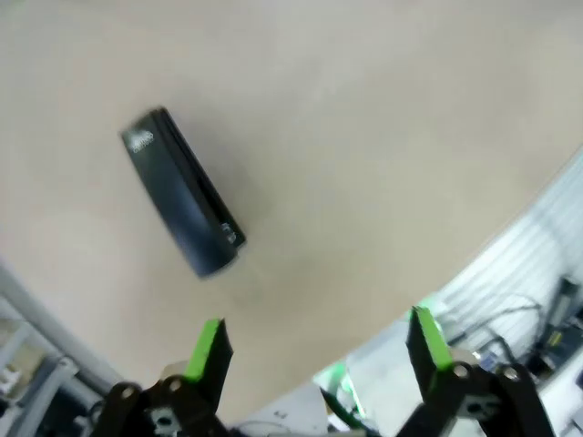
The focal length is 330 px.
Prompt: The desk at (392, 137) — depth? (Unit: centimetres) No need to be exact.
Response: approx. 25 cm

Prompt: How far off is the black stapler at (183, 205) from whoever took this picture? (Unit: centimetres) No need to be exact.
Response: approx. 20 cm

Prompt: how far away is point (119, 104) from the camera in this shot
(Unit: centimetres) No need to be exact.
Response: approx. 22 cm

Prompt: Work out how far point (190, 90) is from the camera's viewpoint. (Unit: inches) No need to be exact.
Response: approx. 9 in

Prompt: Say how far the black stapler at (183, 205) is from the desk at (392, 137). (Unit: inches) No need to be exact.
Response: approx. 6 in

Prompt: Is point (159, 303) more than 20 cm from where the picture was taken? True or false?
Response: true

